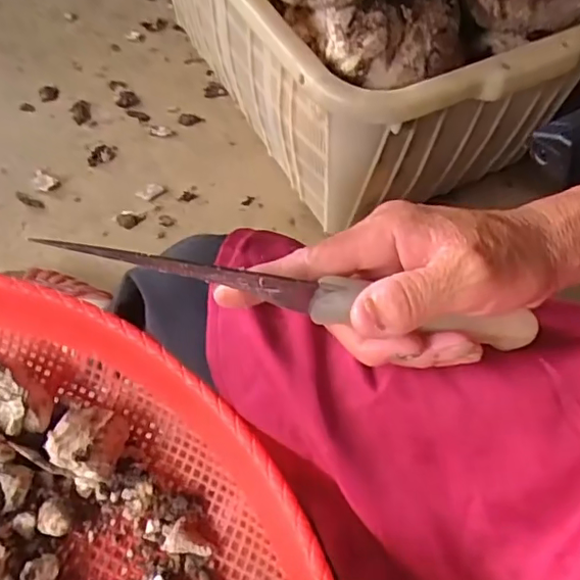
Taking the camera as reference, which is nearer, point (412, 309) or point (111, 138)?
point (412, 309)

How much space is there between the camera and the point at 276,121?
0.738 meters

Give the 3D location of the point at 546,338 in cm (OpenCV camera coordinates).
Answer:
(12.9, 2.4, 29.6)

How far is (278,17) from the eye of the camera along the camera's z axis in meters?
0.613

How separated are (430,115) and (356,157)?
86 mm

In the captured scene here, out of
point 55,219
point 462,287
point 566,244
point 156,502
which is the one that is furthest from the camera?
point 55,219

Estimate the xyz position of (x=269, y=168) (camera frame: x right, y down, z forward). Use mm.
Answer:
(-31, -180, 878)

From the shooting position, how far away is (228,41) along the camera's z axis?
78.3 centimetres

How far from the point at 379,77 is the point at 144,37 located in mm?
608

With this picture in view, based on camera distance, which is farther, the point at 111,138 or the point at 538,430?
the point at 111,138

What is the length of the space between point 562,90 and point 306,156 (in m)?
0.342

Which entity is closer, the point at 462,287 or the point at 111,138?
the point at 462,287

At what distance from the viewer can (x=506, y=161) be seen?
85.7 centimetres

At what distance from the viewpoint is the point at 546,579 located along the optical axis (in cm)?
28.7

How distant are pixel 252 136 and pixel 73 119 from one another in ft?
0.906

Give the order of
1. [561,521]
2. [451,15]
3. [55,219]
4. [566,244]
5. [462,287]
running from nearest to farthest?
[462,287], [566,244], [561,521], [451,15], [55,219]

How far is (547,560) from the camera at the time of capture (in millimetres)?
287

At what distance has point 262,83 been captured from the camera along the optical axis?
28.74 inches

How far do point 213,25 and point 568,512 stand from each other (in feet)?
2.424

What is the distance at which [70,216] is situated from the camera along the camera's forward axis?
805mm

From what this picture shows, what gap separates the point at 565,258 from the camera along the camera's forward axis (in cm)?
26.0

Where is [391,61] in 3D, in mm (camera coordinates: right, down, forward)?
(101, -227, 588)

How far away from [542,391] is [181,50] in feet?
3.019
